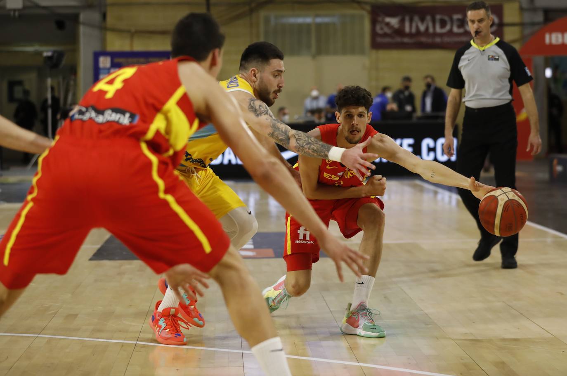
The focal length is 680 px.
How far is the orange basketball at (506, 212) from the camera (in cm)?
393.6
